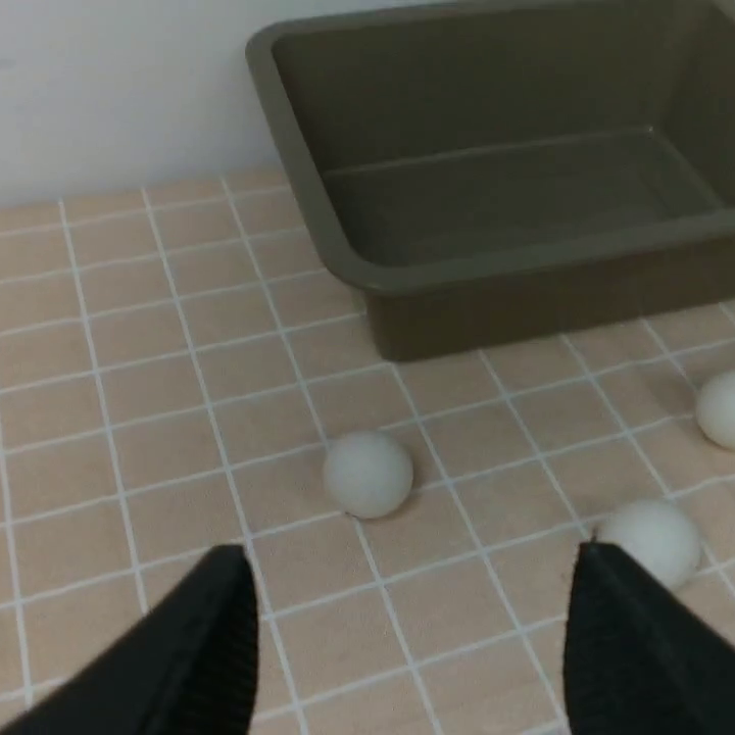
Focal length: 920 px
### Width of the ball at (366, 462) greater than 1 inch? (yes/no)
Yes.

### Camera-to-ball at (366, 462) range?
Estimated at 15.4 inches.

